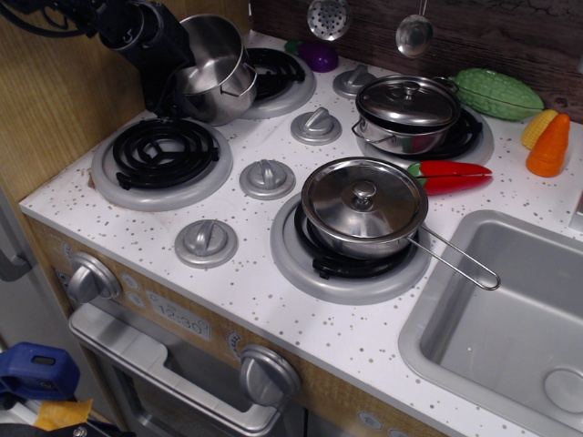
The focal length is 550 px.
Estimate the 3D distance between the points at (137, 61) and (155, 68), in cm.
1.8
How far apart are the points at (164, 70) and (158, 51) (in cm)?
3.2
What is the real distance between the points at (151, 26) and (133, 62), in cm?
4.1
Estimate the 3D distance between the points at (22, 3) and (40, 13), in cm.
1.3
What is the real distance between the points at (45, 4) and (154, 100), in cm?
16.6
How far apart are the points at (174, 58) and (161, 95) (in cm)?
3.4
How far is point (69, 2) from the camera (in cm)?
34.4
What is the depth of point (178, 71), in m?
0.478
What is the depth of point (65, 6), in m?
0.344
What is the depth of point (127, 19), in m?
0.420
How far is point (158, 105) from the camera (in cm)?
47.7
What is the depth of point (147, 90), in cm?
48.1
